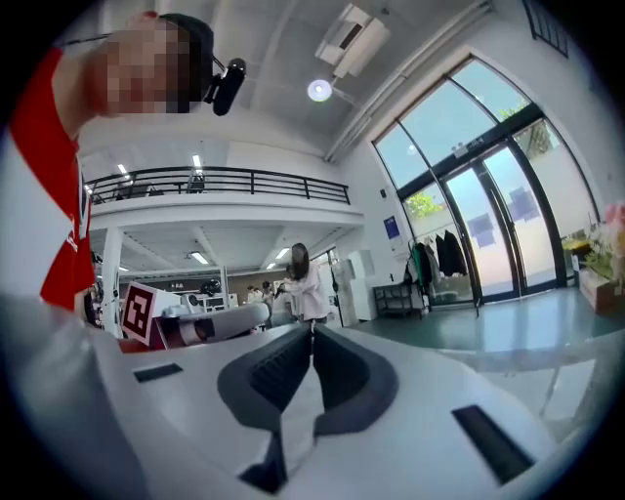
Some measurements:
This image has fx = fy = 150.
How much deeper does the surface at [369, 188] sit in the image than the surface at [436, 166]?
1.18 meters
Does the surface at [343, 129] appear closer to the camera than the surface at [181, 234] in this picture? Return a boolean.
False
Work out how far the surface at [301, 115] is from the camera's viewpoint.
3.30 meters
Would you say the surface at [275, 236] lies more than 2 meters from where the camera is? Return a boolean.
True
